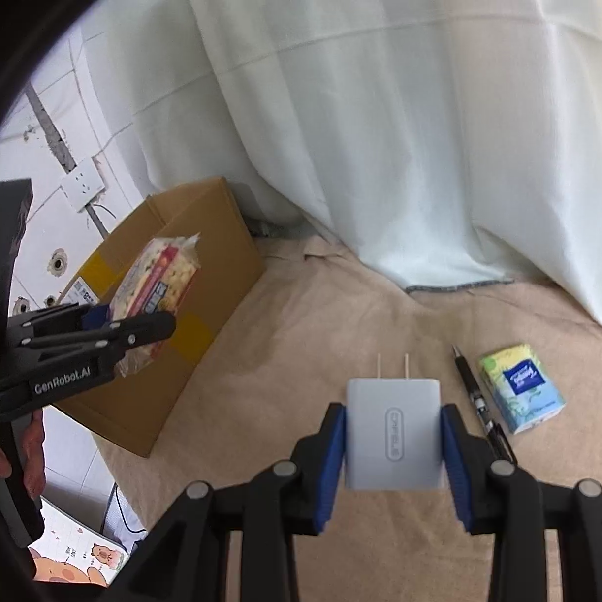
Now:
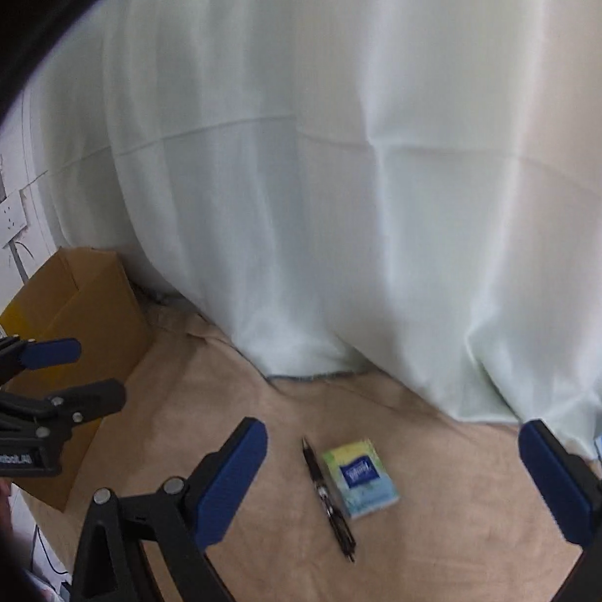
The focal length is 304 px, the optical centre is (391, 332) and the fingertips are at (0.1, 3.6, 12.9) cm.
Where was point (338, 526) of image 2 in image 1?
[498, 444]
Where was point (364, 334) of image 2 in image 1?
[526, 229]
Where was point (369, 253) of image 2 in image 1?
[542, 133]
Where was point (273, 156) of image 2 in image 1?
[411, 52]
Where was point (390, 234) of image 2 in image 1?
[564, 110]
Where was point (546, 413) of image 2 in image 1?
out of view
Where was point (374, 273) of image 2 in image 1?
[546, 156]
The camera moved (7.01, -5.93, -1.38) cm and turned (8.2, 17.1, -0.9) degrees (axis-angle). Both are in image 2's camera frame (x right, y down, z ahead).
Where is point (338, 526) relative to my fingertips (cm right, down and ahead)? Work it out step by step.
In image 1: (498, 444)
Lens distortion: too large to triangulate
Depth ≈ 24.5 cm
Right of the camera ≈ -5.1 cm
Down from the camera ≈ 18.7 cm
Offset = (right, down, depth) − fingertips = (-5.1, 18.7, 24.5) − (0.1, 3.6, 12.9) = (-5.2, 15.1, 11.6) cm
Is that point where the fingertips would close? no
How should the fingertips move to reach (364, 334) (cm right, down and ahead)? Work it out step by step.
In image 1: (526, 229)
Lens distortion: too large to triangulate
Depth ≈ 29.6 cm
Right of the camera = (x − centre x) × depth ÷ focal length = (364 − 391) × 29.6 ÷ 304 = -2.6 cm
Down from the camera = (y − centre y) × depth ÷ focal length = (334 − 332) × 29.6 ÷ 304 = 0.2 cm
Offset = (right, down, depth) − fingertips = (-2.6, 0.2, 29.6) − (0.1, 3.6, 12.9) = (-2.7, -3.4, 16.7) cm
Is that point where the fingertips would close? no
